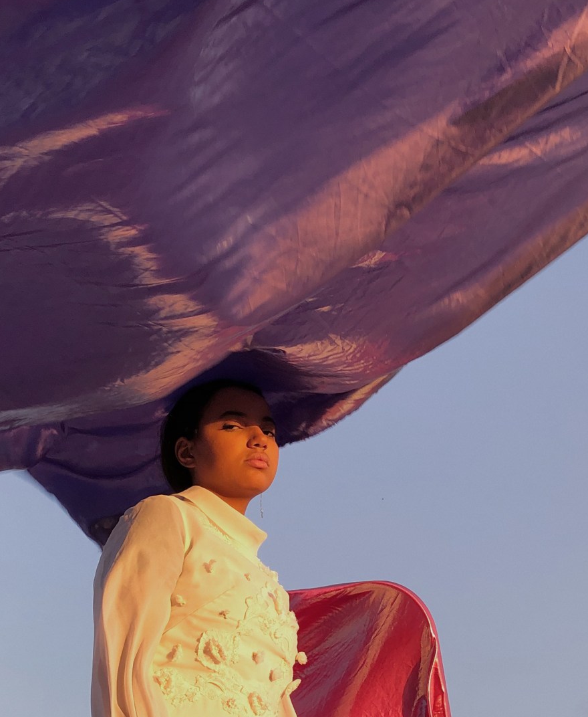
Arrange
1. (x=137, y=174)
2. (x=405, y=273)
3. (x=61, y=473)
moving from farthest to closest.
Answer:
(x=61, y=473) > (x=405, y=273) > (x=137, y=174)

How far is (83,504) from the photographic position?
92.0 inches

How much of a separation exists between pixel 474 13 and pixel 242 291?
481 mm

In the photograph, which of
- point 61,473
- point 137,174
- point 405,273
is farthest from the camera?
point 61,473

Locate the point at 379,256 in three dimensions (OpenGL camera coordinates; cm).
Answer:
(14, 17, -191)

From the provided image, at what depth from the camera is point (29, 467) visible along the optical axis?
2.22m

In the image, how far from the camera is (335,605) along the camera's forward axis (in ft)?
7.81

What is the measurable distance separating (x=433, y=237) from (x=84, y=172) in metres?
0.65

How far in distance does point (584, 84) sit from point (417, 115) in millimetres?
463

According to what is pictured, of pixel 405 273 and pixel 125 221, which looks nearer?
pixel 125 221

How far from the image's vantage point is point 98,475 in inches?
90.2

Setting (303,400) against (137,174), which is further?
(303,400)

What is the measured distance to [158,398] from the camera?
1882 millimetres

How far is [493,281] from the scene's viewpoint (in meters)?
1.97

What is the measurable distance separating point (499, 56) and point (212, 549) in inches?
33.3

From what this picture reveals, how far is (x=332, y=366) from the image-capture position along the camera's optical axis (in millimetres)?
2009

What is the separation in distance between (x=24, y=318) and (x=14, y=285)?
5 centimetres

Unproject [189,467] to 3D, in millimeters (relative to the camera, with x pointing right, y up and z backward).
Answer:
(-187, -196, -2036)

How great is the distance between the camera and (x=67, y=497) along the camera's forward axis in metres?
2.34

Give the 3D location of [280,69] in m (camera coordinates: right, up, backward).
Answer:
(-0.02, 0.37, -1.54)

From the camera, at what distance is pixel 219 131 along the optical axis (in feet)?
4.98

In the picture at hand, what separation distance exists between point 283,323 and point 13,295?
477mm
